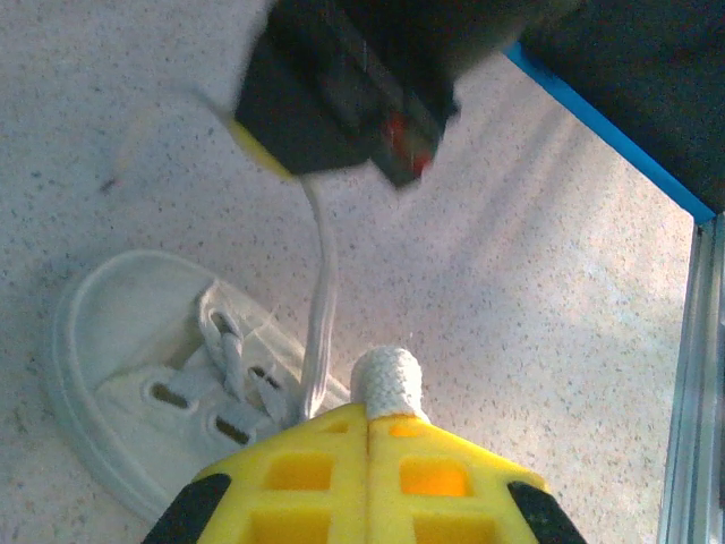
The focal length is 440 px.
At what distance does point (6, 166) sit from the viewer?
0.794ft

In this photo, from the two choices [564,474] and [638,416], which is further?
[638,416]

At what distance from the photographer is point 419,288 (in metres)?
0.319

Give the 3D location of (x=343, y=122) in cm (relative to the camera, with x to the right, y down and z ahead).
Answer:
(-0.6, -4.6, 13.6)

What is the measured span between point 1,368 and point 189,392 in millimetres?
98

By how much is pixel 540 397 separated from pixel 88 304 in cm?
28.8

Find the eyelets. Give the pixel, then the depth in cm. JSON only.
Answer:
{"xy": [170, 397], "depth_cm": 17.6}

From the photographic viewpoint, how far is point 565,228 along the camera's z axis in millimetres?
427

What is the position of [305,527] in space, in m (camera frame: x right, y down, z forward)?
(-0.008, 0.035, 0.059)

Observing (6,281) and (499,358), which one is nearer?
(6,281)

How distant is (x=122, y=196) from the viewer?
26.1 centimetres

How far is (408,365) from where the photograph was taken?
92 mm

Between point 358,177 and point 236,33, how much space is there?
0.540ft

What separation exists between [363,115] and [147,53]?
0.272 meters

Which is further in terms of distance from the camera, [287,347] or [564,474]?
[564,474]

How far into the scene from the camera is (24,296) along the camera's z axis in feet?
0.710

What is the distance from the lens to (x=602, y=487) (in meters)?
0.301

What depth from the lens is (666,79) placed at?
536mm
